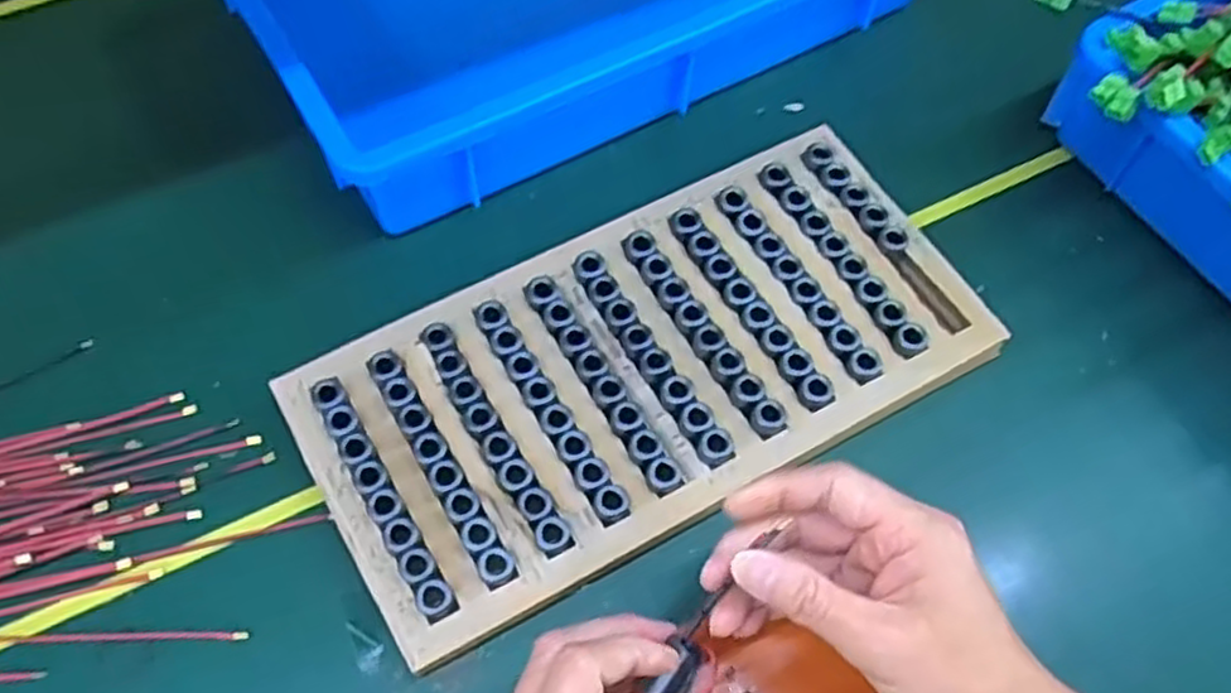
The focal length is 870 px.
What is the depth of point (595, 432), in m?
0.461
